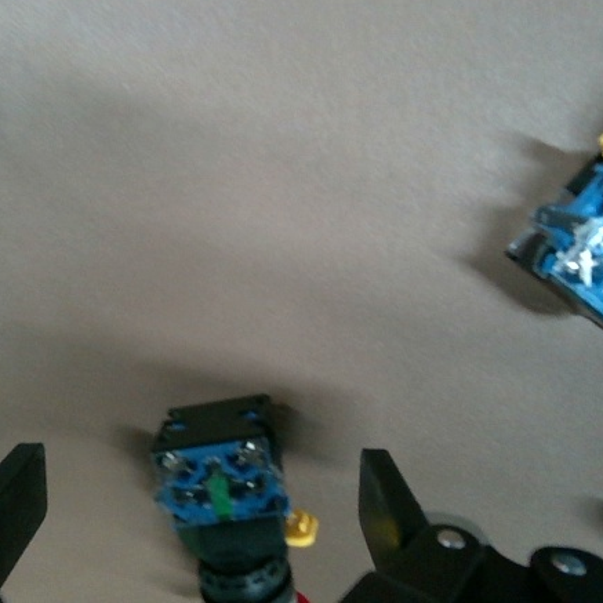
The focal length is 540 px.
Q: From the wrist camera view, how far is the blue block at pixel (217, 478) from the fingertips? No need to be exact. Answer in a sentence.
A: The straight-line distance between the gripper tips and the blue block at pixel (217, 478) is 2 cm.
